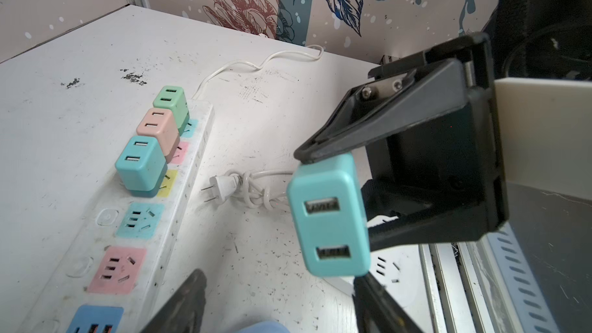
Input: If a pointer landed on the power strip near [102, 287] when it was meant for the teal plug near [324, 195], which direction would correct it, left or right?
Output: Right
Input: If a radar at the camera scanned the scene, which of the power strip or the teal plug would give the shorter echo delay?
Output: The teal plug
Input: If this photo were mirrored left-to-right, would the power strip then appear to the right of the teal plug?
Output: Yes
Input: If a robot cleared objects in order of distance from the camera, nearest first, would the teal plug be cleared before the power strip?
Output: Yes
